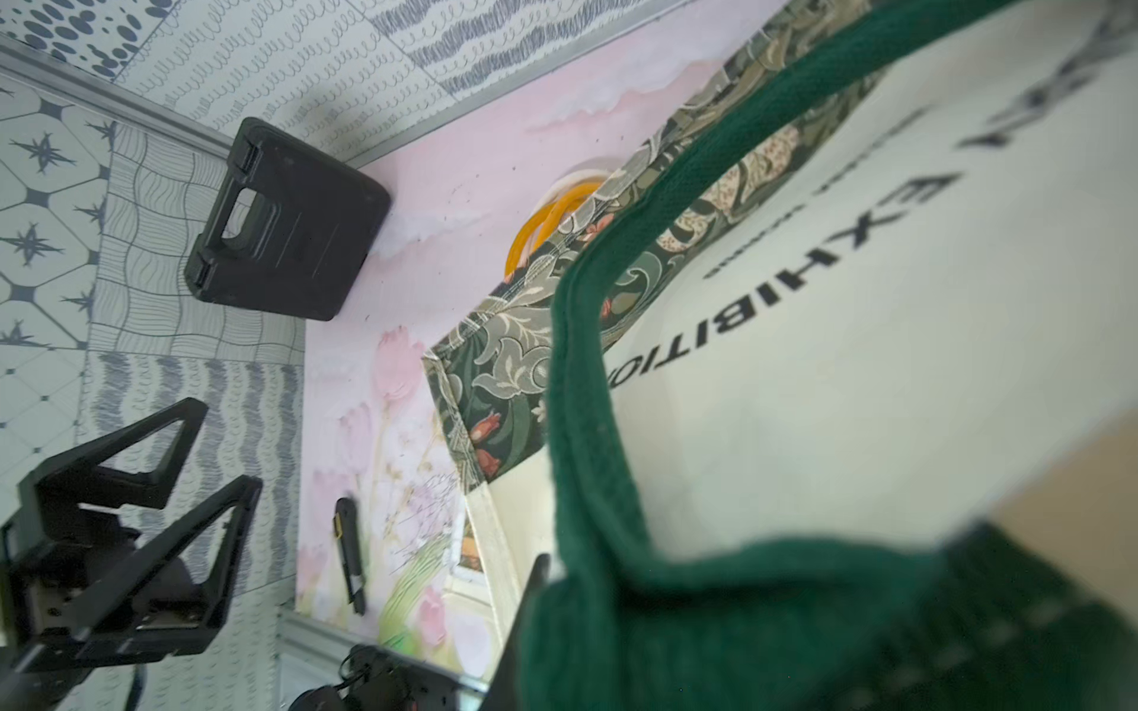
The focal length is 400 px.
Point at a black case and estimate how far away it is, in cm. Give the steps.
Position in the image: (286, 268)
Opposite edges: (251, 309), (321, 153)
Apparent span = √((321 - 251)² + (309 - 153)²) = 171 px
Physical span ≈ 23.0 cm
Distance = focal length · physical span / apparent span = 400 · 23.0 / 171 = 53.8 cm
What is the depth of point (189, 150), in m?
0.639
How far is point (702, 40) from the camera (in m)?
0.421
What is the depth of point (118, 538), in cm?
24.6
